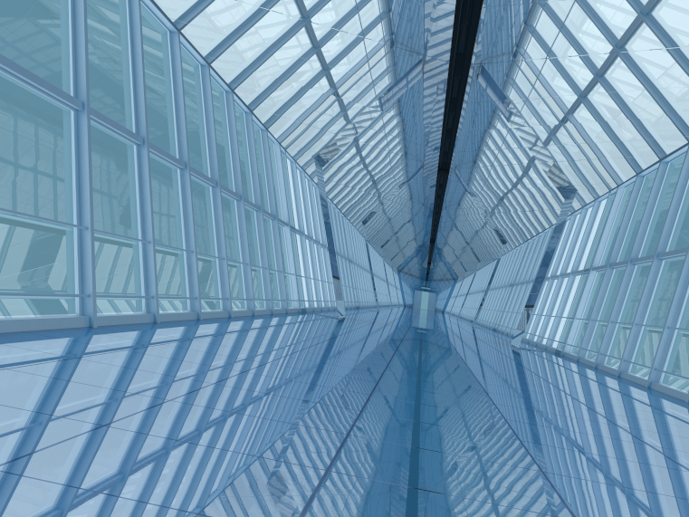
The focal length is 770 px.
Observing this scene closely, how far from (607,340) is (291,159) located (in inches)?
389

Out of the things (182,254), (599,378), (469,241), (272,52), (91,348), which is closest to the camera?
(91,348)

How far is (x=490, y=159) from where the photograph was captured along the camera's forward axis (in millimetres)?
16283

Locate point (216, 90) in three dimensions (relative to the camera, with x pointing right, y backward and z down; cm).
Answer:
(-561, -3315, -716)

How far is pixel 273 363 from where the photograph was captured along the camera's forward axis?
765cm

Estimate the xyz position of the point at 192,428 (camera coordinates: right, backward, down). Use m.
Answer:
(-0.73, -4.03, 0.77)

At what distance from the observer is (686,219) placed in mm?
29921

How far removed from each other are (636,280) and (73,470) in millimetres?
29853

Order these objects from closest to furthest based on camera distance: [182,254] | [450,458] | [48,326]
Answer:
[450,458] < [48,326] < [182,254]

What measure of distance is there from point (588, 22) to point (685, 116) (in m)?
5.92

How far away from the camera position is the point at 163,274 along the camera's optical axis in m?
27.4

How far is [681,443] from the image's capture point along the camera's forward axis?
678cm

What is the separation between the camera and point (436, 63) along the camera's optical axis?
956 centimetres

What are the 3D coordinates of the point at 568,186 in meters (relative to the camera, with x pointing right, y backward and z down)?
(5.96, -21.09, -1.90)

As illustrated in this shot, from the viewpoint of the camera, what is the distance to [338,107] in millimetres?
14377

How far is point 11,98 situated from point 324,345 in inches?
1209

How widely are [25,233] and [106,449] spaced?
3194cm

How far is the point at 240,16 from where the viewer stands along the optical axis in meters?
10.4

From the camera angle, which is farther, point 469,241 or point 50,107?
point 469,241

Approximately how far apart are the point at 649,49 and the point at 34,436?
26.9ft

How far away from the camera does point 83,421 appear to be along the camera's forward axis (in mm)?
3770

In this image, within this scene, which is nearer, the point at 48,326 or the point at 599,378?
the point at 48,326

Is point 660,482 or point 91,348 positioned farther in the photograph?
point 91,348
